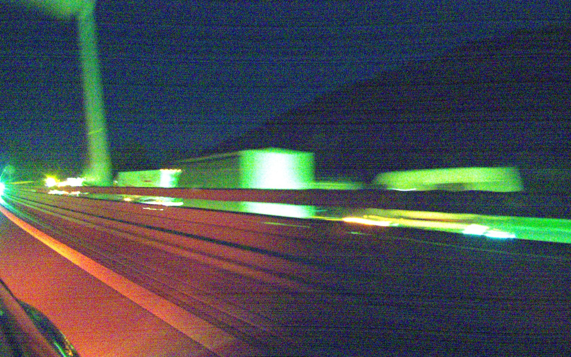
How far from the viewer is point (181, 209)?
12.5 meters

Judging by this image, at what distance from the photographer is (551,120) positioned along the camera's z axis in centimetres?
6270

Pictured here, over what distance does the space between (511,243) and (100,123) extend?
11673 millimetres

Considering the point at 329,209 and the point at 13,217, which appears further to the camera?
the point at 13,217

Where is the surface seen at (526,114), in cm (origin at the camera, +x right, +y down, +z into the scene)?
(5709, -1436, 6905)

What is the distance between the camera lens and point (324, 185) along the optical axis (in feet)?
10.0

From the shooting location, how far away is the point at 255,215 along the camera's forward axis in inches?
379

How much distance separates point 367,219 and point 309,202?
22.6 inches

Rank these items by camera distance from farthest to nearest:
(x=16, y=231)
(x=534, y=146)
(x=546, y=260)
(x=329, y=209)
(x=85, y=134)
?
1. (x=534, y=146)
2. (x=85, y=134)
3. (x=16, y=231)
4. (x=329, y=209)
5. (x=546, y=260)

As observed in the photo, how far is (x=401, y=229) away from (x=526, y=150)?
83.3 meters

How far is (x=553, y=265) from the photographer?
1677 millimetres

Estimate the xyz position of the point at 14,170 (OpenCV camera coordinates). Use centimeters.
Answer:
(-2357, -56, 2619)

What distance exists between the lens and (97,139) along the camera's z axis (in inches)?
407

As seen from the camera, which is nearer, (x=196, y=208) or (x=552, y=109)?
(x=196, y=208)

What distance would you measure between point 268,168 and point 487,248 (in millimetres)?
8272

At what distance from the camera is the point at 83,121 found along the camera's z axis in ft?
35.3

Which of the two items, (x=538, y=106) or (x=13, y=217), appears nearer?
(x=13, y=217)

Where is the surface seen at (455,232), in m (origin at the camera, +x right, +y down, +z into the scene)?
(1.18, 0.36, 2.01)

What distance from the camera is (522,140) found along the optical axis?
214 ft

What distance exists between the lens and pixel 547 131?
63.3 m

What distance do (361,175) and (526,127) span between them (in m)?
73.7

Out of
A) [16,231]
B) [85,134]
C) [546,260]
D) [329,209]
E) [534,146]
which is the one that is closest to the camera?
[546,260]

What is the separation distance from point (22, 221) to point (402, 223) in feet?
49.3
